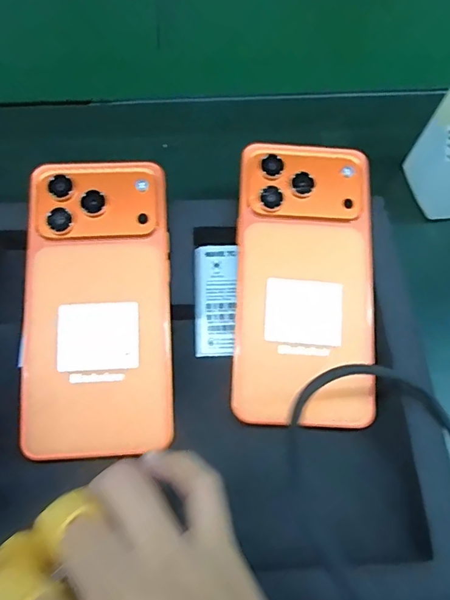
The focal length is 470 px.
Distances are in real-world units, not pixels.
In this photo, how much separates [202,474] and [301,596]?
0.08m

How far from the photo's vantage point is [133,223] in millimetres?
264

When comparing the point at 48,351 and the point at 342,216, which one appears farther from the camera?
the point at 342,216

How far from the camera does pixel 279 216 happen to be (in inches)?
10.71

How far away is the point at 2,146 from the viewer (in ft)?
1.10

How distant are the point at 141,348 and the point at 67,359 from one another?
0.125 feet

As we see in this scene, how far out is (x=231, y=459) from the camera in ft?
0.78

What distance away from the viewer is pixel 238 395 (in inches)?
9.83

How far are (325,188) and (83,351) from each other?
0.17m

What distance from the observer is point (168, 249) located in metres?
0.27

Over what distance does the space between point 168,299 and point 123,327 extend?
2.8 centimetres

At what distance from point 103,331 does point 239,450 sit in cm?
9.4

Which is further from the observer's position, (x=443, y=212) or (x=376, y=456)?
(x=443, y=212)

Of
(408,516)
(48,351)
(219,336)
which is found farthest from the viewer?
(219,336)

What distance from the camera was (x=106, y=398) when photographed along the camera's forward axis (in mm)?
242

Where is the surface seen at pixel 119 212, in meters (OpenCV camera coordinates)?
(-0.059, -0.050, 0.264)

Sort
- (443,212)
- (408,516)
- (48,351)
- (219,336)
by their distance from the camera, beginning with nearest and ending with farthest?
(408,516)
(48,351)
(219,336)
(443,212)

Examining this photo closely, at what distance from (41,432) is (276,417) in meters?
0.12

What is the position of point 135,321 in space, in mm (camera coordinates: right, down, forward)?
(-48, 12, 251)

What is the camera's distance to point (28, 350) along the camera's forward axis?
0.25 meters

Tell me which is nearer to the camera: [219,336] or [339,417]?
[339,417]

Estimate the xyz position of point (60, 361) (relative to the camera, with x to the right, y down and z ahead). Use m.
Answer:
(-0.086, 0.032, 0.244)

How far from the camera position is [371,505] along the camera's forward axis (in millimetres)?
224
